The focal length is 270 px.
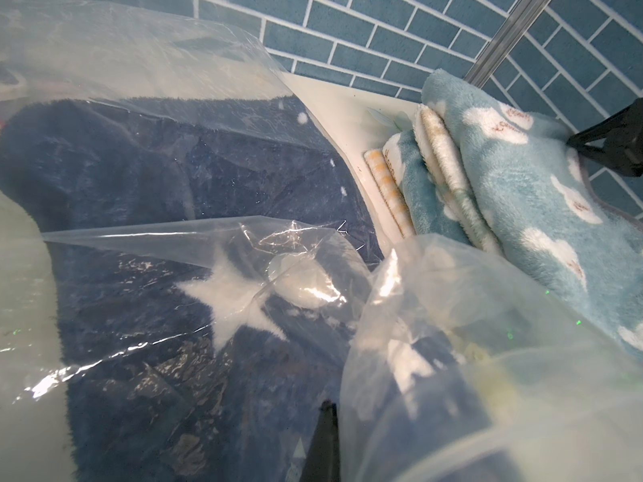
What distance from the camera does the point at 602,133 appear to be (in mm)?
280

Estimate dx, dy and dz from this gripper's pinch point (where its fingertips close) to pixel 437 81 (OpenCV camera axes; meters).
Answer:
(0.127, -0.225, 0.215)

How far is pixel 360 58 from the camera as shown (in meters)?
0.50

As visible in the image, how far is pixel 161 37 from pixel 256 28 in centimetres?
12.9

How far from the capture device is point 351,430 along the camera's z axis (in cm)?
7.5

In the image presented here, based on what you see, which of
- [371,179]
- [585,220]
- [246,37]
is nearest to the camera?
[585,220]

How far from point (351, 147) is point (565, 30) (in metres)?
0.45

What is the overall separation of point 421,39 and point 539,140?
1.034 ft

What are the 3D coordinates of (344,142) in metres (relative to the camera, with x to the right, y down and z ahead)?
(0.035, -0.135, 0.407)

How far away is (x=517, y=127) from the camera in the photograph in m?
0.30

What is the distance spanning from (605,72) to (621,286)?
389 mm

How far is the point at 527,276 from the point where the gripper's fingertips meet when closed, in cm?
24.0

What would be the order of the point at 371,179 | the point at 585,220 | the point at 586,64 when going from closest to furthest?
the point at 585,220 < the point at 371,179 < the point at 586,64

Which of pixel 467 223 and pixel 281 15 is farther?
pixel 281 15

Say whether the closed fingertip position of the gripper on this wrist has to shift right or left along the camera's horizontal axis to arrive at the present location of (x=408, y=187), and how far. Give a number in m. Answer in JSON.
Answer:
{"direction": "right", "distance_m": 0.104}

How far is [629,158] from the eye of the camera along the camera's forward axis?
0.888 feet

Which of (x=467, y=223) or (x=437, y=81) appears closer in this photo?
(x=467, y=223)

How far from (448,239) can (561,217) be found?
0.12 metres

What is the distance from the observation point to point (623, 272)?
0.26 meters

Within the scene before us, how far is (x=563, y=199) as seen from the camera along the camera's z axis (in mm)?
268

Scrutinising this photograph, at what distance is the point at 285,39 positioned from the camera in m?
0.43

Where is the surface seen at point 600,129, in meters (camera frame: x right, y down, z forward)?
(0.306, -0.115, 0.282)

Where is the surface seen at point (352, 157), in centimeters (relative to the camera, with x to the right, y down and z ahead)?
(4.6, -11.2, 39.6)

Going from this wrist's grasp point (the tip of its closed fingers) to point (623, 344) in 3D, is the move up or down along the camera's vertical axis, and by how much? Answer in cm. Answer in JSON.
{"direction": "down", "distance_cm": 3.7}

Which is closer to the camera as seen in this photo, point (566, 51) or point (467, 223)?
point (467, 223)

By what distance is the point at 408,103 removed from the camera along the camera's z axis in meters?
0.56

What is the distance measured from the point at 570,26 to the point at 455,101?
40.2 cm
